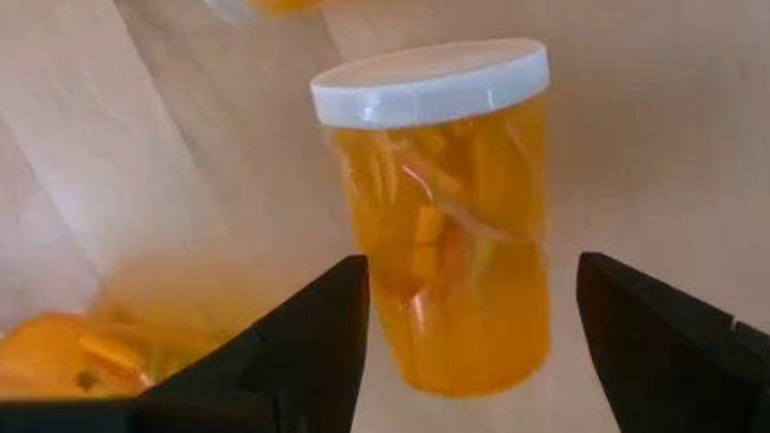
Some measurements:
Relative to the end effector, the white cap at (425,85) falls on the left.
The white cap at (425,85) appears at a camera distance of four inches.
